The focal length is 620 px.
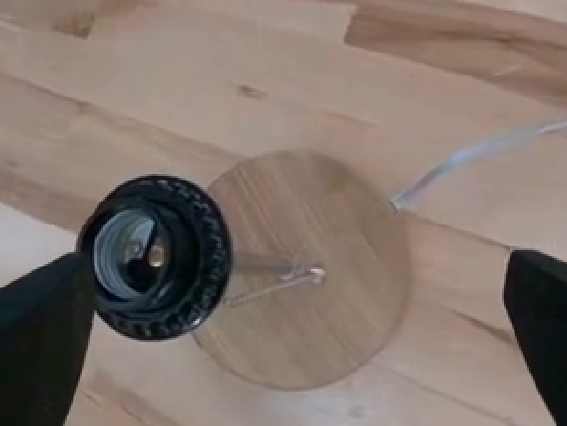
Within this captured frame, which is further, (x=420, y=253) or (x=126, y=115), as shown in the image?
(x=126, y=115)

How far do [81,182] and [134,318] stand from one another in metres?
0.282

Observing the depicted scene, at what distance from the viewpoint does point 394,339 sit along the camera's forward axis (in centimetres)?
38.2

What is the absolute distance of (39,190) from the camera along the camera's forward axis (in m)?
0.467

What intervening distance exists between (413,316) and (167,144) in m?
0.205

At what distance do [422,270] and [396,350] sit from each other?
51mm

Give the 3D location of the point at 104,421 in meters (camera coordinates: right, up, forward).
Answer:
(-0.123, -0.142, 0.428)

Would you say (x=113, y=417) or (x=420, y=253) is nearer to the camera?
(x=420, y=253)

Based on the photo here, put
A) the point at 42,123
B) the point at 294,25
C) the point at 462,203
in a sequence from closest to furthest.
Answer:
the point at 462,203 → the point at 294,25 → the point at 42,123

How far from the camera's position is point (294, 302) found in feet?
1.314

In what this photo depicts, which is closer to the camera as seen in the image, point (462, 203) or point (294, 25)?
point (462, 203)

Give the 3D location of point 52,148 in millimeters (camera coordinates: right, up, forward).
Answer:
(-177, 50, 468)

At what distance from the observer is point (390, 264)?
0.382 meters

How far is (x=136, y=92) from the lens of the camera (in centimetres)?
45.3

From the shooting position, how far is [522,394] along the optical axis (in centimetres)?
36.0

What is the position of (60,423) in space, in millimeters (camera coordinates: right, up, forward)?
(-34, -32, 95)

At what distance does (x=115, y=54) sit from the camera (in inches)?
18.21

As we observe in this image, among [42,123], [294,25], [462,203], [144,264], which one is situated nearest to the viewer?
[144,264]

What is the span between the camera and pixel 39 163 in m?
0.470

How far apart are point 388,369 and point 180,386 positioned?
0.450 feet

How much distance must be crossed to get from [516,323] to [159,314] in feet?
0.398

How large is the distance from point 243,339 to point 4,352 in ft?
1.107

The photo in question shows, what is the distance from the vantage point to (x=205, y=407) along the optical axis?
1.343 feet
